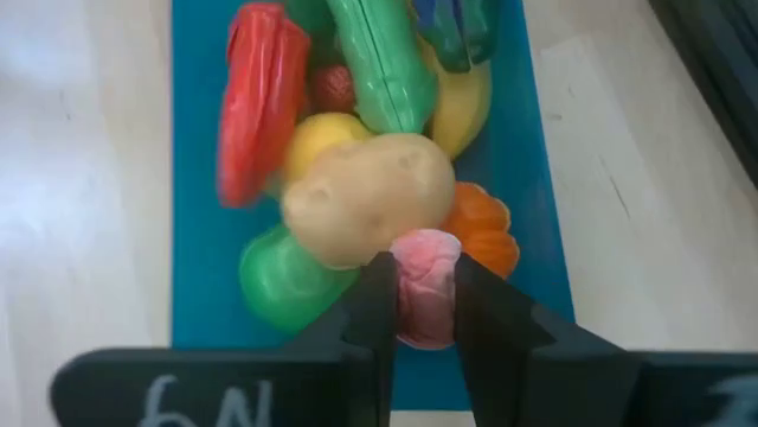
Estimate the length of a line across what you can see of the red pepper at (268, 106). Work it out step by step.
True size ≈ 2.6 cm
Edges: (224, 101), (297, 110)
Apparent size = √((297 - 224)² + (110 - 101)²) = 74 px
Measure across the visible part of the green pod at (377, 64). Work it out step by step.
True size ≈ 2.6 cm
Edges: (352, 72), (420, 53)
Apparent size = √((420 - 352)² + (72 - 53)²) = 71 px
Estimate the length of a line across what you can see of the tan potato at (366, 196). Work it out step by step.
True size ≈ 5.6 cm
Edges: (293, 234), (446, 155)
Apparent size = √((446 - 293)² + (234 - 155)²) = 172 px
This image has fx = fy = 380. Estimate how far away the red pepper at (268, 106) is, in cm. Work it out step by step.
Depth = focal length × true size / apparent size = 380 × 2.6 / 74 = 13.4 cm
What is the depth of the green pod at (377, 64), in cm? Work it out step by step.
Depth = focal length × true size / apparent size = 380 × 2.6 / 71 = 13.9 cm
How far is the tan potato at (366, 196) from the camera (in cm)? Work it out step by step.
Depth = focal length × true size / apparent size = 380 × 5.6 / 172 = 12.4 cm
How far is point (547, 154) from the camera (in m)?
0.174
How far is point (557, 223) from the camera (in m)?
0.169
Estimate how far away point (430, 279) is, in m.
0.095
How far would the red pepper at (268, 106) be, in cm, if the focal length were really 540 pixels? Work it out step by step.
Depth = focal length × true size / apparent size = 540 × 2.6 / 74 = 19.0 cm
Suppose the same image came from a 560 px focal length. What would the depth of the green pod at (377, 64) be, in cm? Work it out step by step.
Depth = focal length × true size / apparent size = 560 × 2.6 / 71 = 20.5 cm
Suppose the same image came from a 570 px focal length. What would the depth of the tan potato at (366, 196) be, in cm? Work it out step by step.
Depth = focal length × true size / apparent size = 570 × 5.6 / 172 = 18.6 cm
